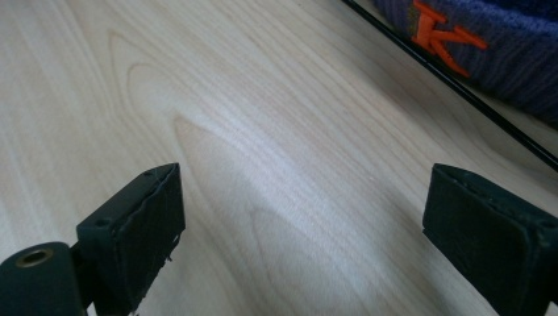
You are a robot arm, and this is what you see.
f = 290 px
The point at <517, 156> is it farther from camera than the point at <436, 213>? Yes
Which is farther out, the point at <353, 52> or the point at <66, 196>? The point at <353, 52>
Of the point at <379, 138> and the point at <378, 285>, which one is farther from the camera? The point at <379, 138>
